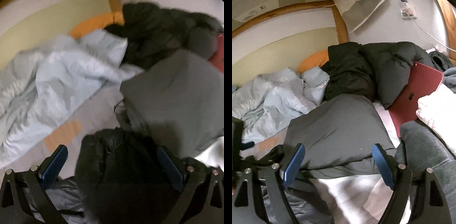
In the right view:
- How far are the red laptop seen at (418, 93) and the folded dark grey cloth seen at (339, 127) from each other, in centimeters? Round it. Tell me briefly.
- Around 27 centimeters.
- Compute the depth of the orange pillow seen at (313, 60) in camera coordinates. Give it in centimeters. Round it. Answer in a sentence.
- It's about 76 centimeters away.
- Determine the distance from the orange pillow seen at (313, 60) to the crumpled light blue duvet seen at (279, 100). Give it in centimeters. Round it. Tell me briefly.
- 46 centimeters or so.
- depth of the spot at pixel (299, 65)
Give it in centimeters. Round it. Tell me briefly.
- About 87 centimeters from the camera.
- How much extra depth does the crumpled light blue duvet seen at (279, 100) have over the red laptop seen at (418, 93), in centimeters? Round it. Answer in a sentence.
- My estimate is 22 centimeters.
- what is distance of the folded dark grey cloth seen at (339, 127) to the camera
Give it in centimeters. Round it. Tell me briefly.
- 23 centimeters.
